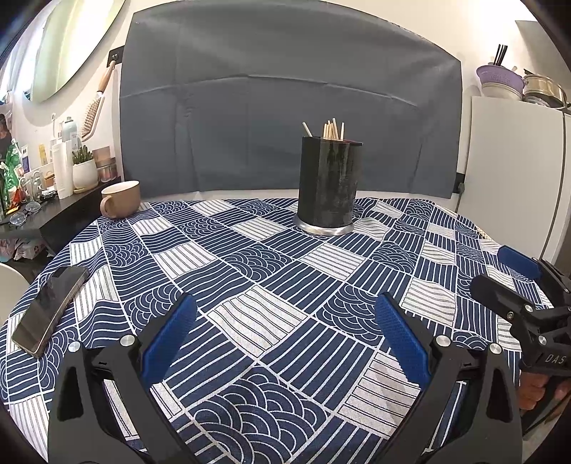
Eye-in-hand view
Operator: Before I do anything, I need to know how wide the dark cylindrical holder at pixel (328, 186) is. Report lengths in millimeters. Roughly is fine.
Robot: 100 mm.
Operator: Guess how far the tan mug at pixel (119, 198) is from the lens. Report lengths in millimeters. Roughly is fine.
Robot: 371 mm.
